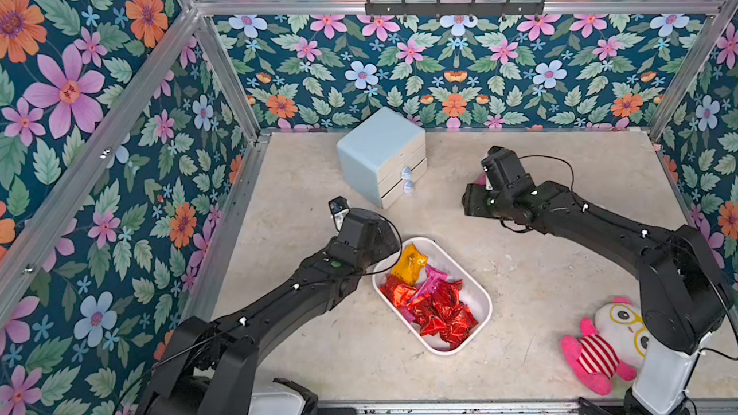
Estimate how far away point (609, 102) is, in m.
1.200
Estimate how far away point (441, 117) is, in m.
1.234
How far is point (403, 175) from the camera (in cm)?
102.0
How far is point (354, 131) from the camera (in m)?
1.009
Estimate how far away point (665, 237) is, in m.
0.523
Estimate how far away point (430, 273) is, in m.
0.890
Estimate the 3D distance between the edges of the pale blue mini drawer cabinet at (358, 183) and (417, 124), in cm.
20.2
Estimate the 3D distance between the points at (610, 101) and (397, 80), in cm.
60.8
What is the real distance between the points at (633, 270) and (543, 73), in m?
0.706
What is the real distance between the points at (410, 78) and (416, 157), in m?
0.234
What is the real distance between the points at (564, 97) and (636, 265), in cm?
75.3
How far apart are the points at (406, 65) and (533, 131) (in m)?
0.430
